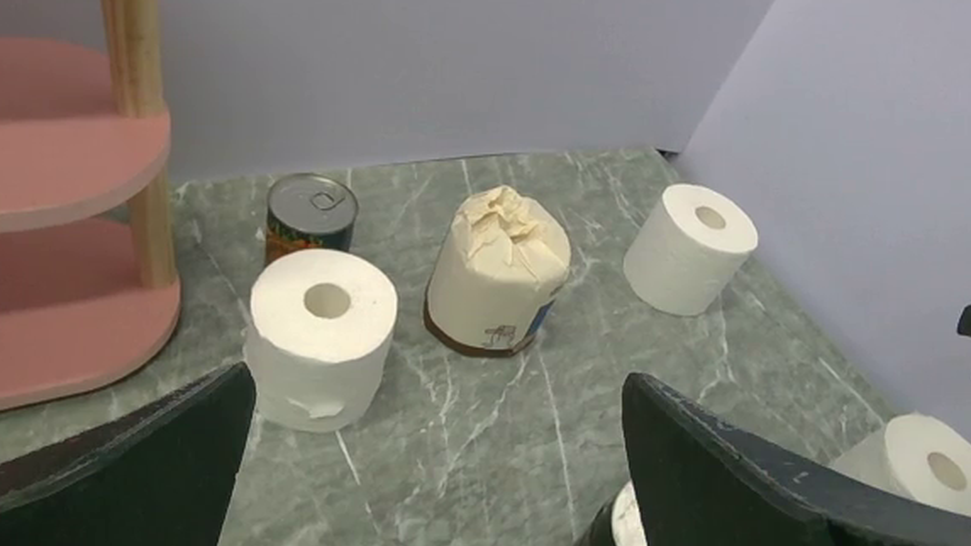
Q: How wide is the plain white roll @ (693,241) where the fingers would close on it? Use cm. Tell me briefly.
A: Somewhere near 10.7 centimetres.
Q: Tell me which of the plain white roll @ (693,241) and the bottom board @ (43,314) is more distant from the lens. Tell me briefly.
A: The plain white roll, I'd say.
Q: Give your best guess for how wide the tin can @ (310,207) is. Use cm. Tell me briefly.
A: 7.1 centimetres wide.
